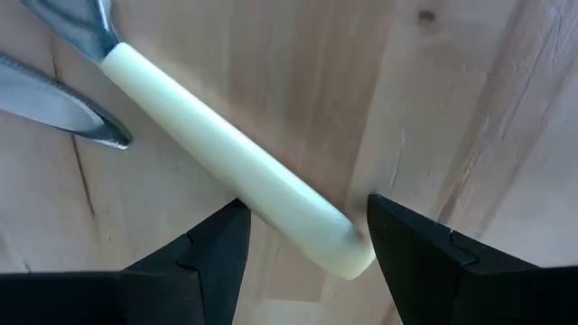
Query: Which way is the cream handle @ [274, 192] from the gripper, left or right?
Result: left
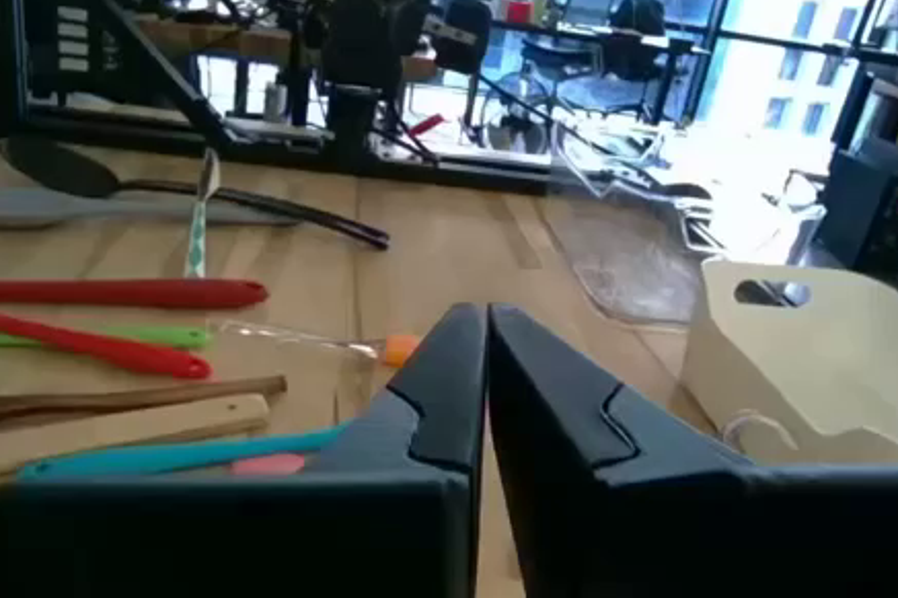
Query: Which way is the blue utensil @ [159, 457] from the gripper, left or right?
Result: left
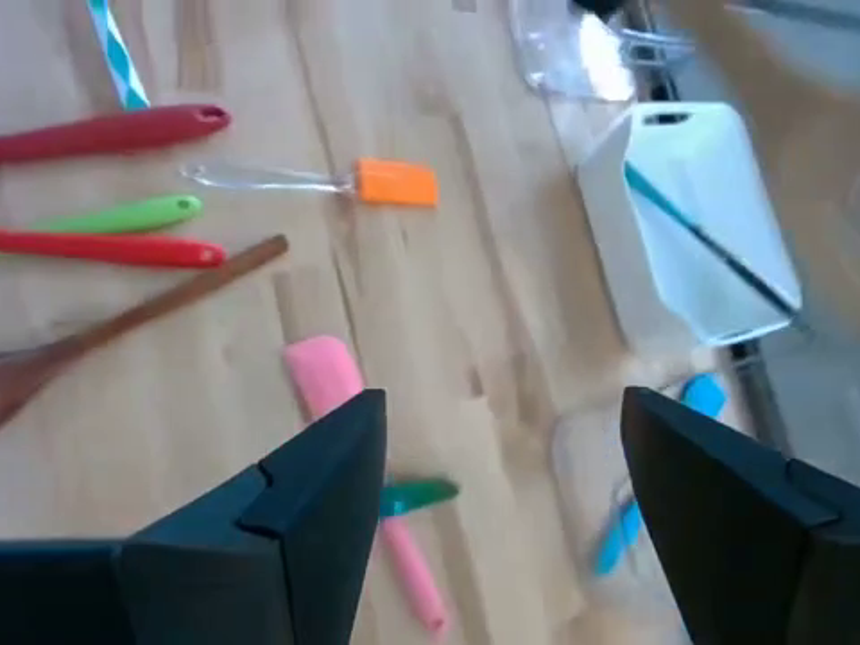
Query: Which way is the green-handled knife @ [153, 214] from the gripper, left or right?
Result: left
